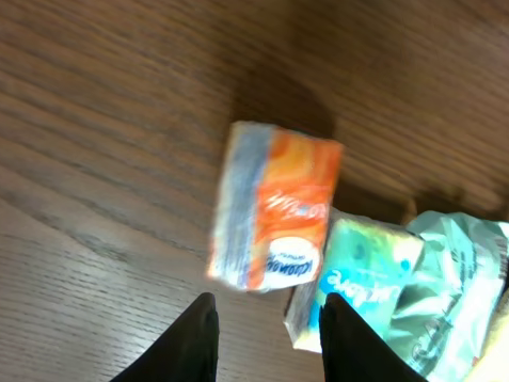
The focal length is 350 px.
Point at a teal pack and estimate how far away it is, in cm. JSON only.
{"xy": [374, 250], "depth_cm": 16.9}
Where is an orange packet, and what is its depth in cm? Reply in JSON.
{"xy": [281, 170], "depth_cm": 15.5}
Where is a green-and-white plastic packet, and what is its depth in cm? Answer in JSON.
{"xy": [435, 334], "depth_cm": 18.7}
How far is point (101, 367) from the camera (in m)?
0.186
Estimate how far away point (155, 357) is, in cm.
6.4
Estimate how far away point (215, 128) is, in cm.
17.8
